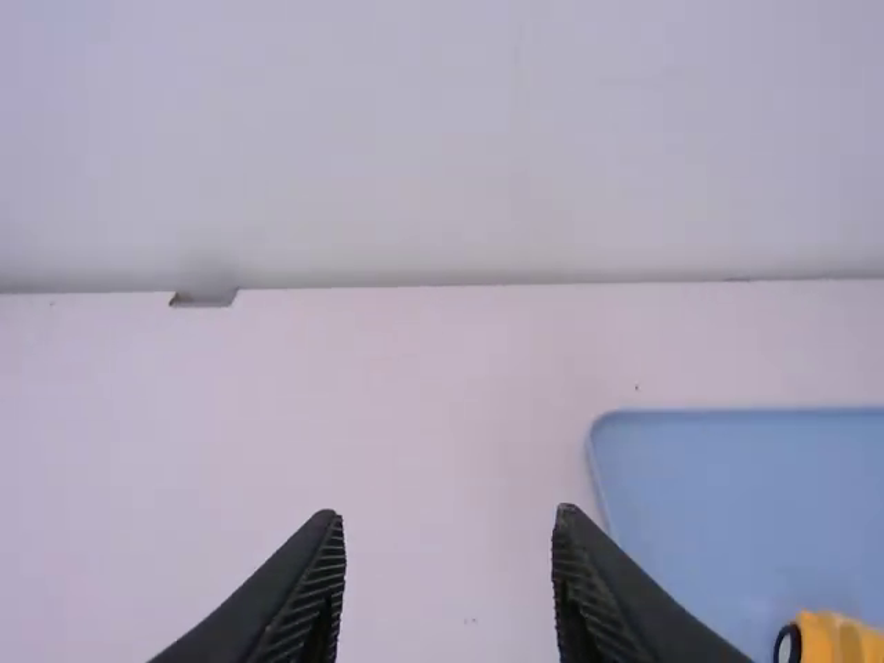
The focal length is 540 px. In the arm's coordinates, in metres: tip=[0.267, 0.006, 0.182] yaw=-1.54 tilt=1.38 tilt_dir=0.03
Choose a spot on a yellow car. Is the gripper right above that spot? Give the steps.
Yellow car: pixel (818, 636)
Going straight down, the gripper lands: below the image
Error right in the image ≈ 0.179 m
Error up in the image ≈ 0.068 m
Image right, in the arm's axes = (cos(yaw), sin(yaw)) = (cos(-1.54), sin(-1.54)) = (0.031, -1.000)
Image up, in the arm's axes = (-sin(yaw), cos(yaw)) = (1.000, 0.031)
Move = error right * image right + error up * image up = 0.179 * (0.031, -1.000) + 0.068 * (1.000, 0.031) = (0.074, -0.177) m
Target = tip + move = (0.267, 0.006) + (0.074, -0.177) = (0.341, -0.171) m
Distance to move = sqrt(0.074^2 + (-0.177)^2) = 0.192 m
Lined up (within 0.02 m)? 0.192 >= 0.02, so no
